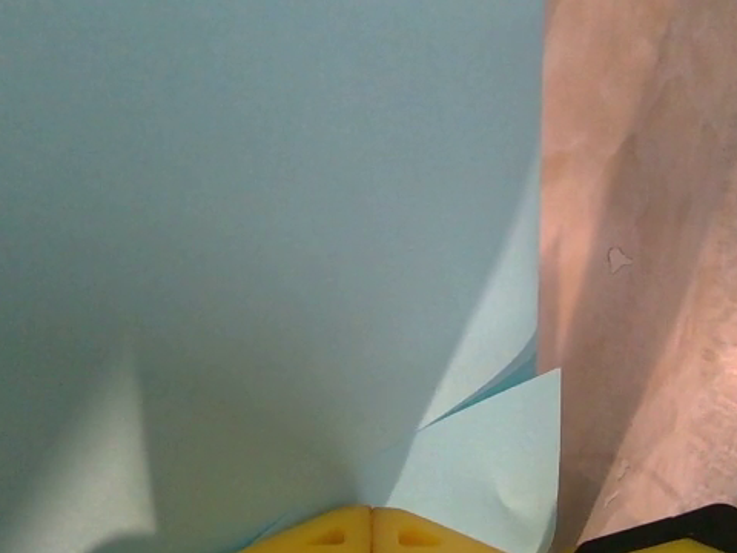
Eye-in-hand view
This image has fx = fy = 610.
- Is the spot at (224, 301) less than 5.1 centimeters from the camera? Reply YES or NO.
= NO
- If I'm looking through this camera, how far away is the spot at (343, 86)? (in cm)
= 7.9
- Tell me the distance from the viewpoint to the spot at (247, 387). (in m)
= 0.072
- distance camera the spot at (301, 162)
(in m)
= 0.074
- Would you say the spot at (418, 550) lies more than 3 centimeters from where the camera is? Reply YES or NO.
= YES
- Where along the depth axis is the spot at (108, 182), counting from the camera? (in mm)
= 58
